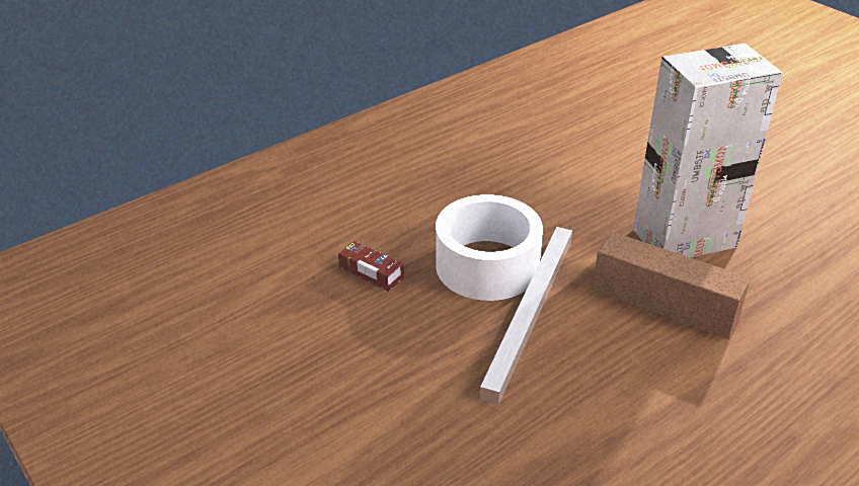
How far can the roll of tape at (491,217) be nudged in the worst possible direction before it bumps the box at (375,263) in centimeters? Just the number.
3.2
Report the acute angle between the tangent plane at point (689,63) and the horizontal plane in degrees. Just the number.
0
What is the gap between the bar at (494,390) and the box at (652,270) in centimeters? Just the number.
3.6
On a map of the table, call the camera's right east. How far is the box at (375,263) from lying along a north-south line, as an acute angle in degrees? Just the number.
54
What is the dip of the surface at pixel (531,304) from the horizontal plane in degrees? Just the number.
1
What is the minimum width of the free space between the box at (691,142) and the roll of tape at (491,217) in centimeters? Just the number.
10.8
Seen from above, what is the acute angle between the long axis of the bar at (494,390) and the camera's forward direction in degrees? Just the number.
22
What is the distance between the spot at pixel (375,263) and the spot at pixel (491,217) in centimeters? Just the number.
12.4
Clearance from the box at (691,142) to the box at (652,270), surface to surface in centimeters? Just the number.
3.3
